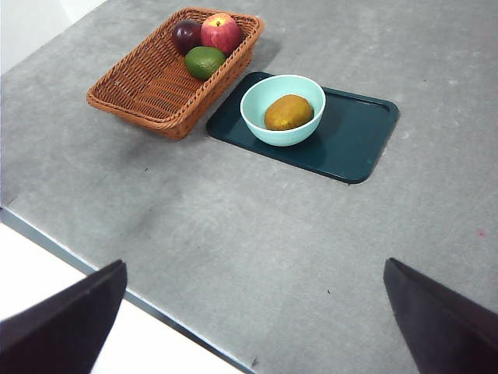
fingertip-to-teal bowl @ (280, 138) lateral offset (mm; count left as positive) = -34
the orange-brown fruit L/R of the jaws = right
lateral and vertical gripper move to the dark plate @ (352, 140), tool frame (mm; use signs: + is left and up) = [-139, -50]
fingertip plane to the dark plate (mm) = 391
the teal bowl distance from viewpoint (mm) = 480
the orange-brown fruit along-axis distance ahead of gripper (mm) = 397
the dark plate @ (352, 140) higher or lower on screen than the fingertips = higher
